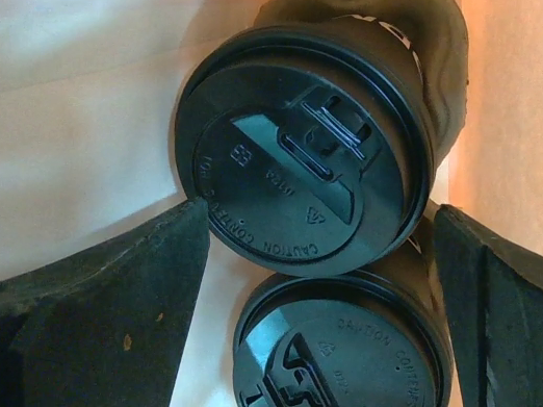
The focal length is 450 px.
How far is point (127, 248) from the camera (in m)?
0.099
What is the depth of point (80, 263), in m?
0.090
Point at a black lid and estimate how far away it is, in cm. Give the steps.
Pixel: (307, 161)
Endpoints: (210, 216), (395, 84)
Size in pixels = sqrt((395 - 210)^2 + (216 - 84)^2) = 227 px
Real size ≈ 6.8 cm
Distance = focal length * real size / size in pixels = 450 * 6.8 / 227 = 13.5 cm
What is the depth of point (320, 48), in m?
0.123
